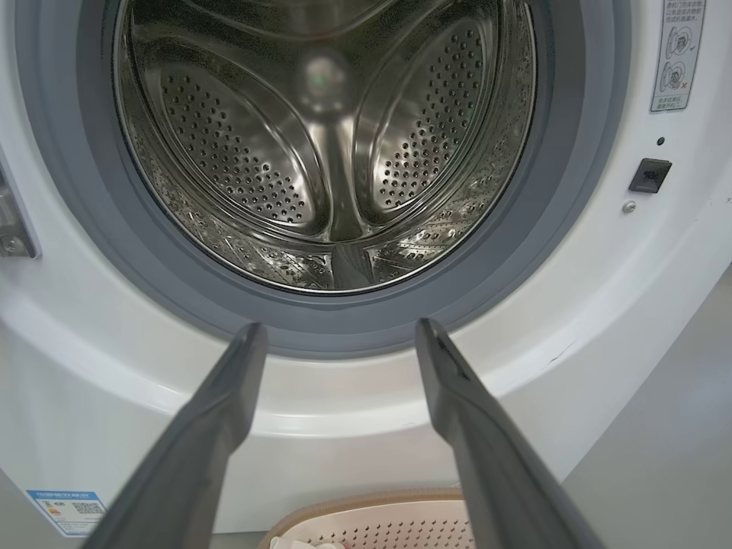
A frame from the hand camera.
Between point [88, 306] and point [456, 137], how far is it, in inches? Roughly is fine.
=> They're about 17 in apart.
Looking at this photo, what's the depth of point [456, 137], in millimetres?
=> Roughly 487 mm from the viewpoint.
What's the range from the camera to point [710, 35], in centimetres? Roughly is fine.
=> Its depth is about 19 cm.
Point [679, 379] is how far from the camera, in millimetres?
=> The camera is 728 mm from point [679, 379].
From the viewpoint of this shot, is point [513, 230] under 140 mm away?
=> No
